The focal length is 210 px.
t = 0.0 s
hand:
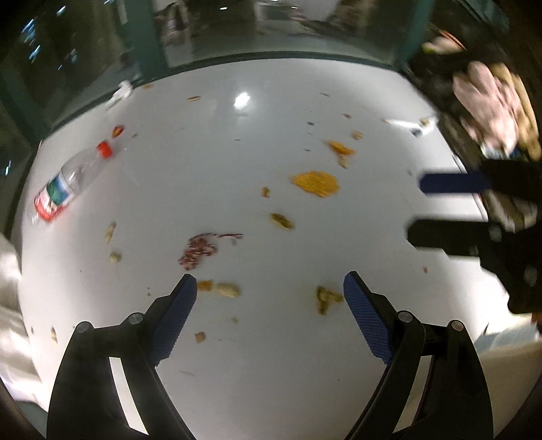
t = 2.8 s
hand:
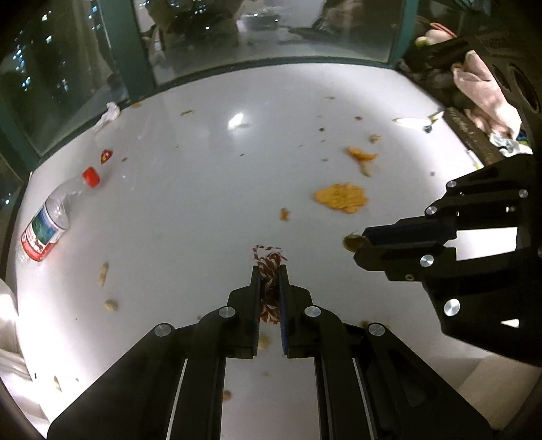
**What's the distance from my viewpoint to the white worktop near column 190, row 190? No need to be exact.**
About 23cm from the camera.

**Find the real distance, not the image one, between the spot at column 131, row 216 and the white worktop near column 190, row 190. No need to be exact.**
approx 8cm

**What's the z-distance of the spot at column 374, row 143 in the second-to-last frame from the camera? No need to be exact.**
Around 32cm.

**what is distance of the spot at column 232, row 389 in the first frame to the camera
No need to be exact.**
Estimated at 16cm.

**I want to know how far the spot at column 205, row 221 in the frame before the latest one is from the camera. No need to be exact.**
That's 24cm.

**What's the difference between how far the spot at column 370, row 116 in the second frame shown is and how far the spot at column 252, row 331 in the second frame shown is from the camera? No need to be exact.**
The gap is 24cm.

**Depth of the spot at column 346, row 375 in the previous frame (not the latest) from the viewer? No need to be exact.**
I'd say 17cm.

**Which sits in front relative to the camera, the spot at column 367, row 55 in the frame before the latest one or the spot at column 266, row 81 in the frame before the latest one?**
The nearer one is the spot at column 266, row 81 in the frame before the latest one.

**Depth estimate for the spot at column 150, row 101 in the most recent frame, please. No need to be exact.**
Estimated at 37cm.

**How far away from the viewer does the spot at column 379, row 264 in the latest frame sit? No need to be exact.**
The camera is 9cm from the spot at column 379, row 264 in the latest frame.

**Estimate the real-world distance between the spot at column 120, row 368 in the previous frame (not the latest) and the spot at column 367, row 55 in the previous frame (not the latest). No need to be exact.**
Just about 95cm.

